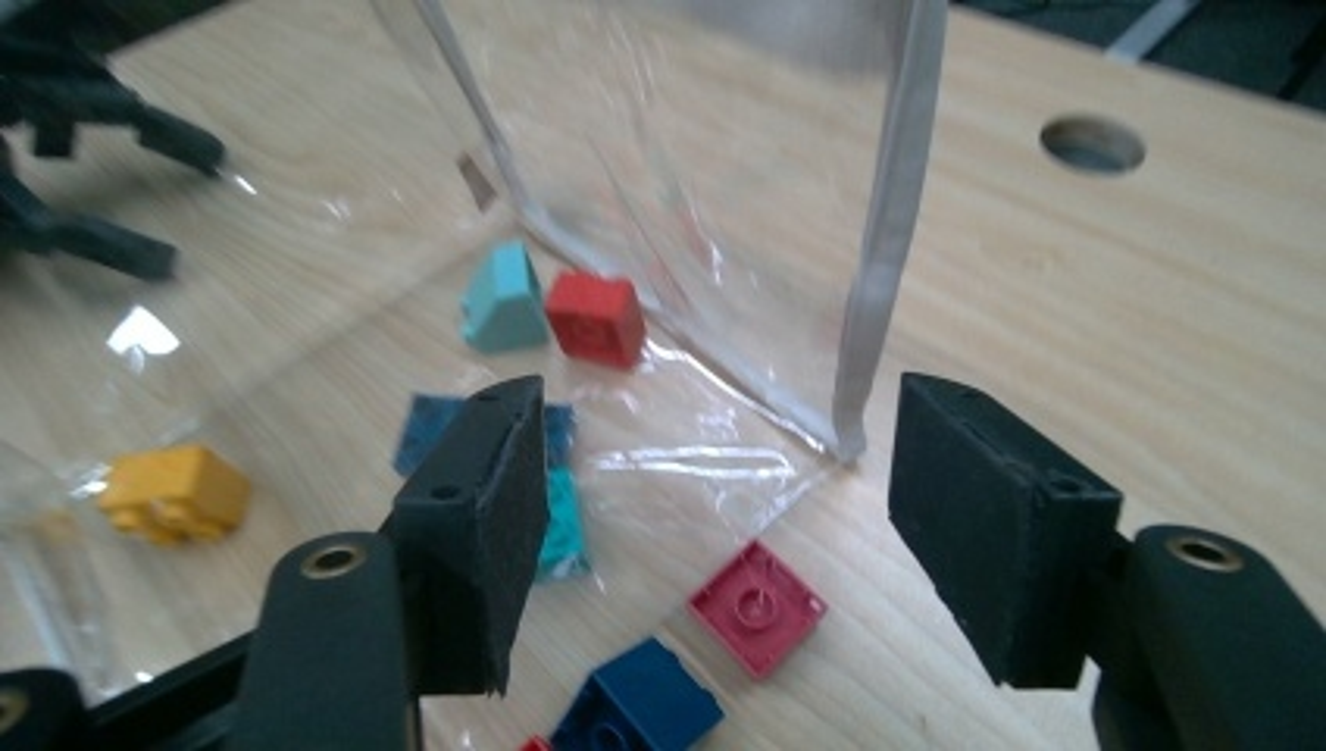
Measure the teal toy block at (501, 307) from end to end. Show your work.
True size ≈ 4.1 cm
Edges: (492, 250), (508, 349)
Size in the image = √((508 − 492)² + (349 − 250)²) = 100 px
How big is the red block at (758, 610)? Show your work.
True size ≈ 3.2 cm
Edges: (720, 572), (795, 647)
Size in the image = √((795 − 720)² + (647 − 572)²) = 106 px
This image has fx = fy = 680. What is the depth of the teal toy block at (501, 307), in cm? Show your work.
Depth = focal length × true size ÷ size in the image = 680 × 4.1 ÷ 100 = 27.9 cm
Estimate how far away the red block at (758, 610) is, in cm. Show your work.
Depth = focal length × true size ÷ size in the image = 680 × 3.2 ÷ 106 = 20.5 cm
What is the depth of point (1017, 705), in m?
0.201
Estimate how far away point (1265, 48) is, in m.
1.432
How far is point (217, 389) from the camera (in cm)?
29.1
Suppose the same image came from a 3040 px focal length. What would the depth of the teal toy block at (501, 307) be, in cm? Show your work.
Depth = focal length × true size ÷ size in the image = 3040 × 4.1 ÷ 100 = 124.6 cm
